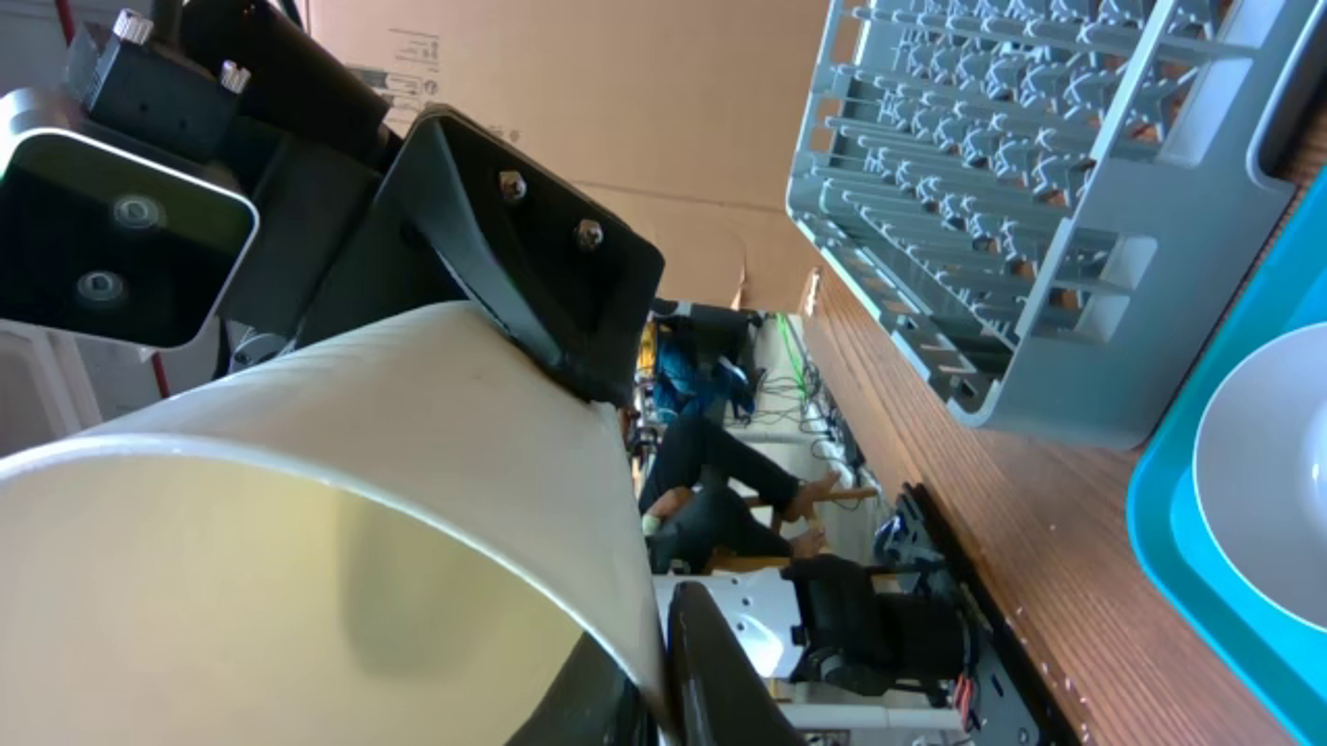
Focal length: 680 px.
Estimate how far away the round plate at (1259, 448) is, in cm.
28.7
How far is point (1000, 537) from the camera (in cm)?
51.4
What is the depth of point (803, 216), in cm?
75.8
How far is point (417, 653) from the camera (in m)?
0.109
